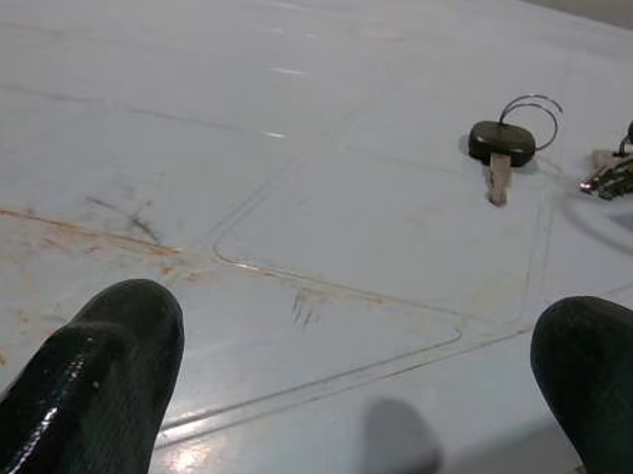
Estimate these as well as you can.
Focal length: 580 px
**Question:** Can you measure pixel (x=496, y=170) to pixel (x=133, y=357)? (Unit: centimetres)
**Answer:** The distance is about 24 centimetres.

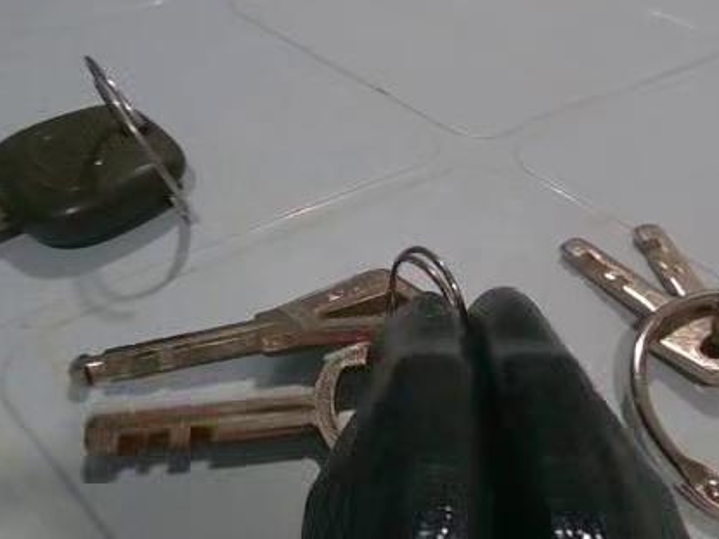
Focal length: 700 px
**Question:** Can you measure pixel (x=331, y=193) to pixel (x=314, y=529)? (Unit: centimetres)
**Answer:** The distance is about 9 centimetres.

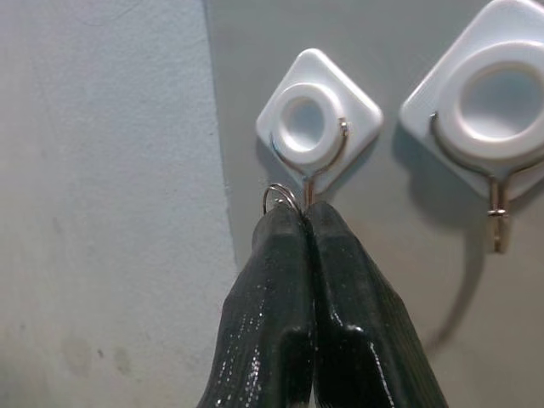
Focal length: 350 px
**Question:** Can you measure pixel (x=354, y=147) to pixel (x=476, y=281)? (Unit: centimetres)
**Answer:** The distance is about 6 centimetres.

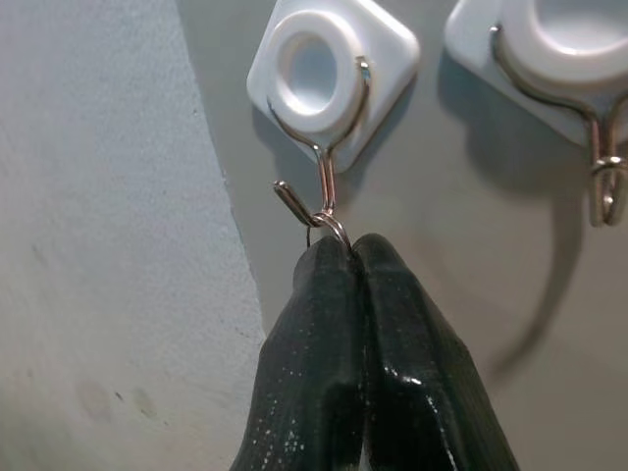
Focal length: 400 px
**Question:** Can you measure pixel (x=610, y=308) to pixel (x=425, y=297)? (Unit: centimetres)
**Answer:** The distance is about 5 centimetres.

